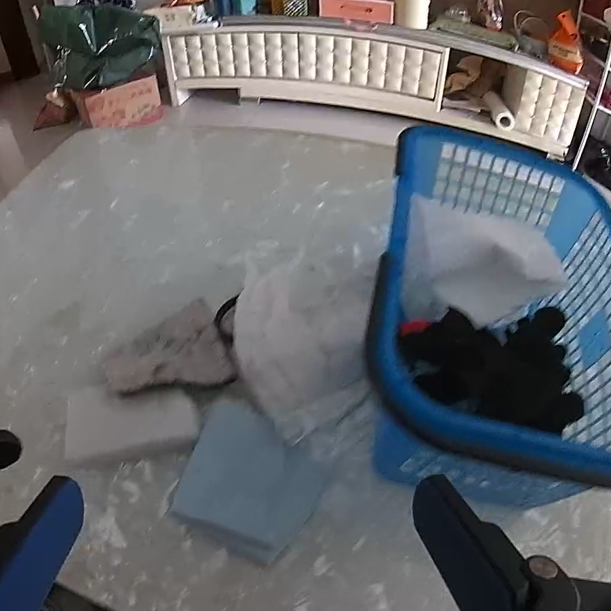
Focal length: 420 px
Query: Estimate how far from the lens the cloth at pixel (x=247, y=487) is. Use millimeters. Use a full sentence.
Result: The cloth at pixel (x=247, y=487) has a depth from the camera of 262mm.
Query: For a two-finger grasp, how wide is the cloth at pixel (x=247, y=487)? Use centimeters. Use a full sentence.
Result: The real width of the cloth at pixel (x=247, y=487) is roughly 8.8cm.
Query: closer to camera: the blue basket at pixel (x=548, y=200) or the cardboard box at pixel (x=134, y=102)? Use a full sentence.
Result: Of the blue basket at pixel (x=548, y=200) and the cardboard box at pixel (x=134, y=102), the lower depth value goes to the blue basket.
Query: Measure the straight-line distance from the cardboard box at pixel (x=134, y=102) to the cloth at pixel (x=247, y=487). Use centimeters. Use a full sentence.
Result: The distance of the cardboard box at pixel (x=134, y=102) from the cloth at pixel (x=247, y=487) is about 171.2cm.
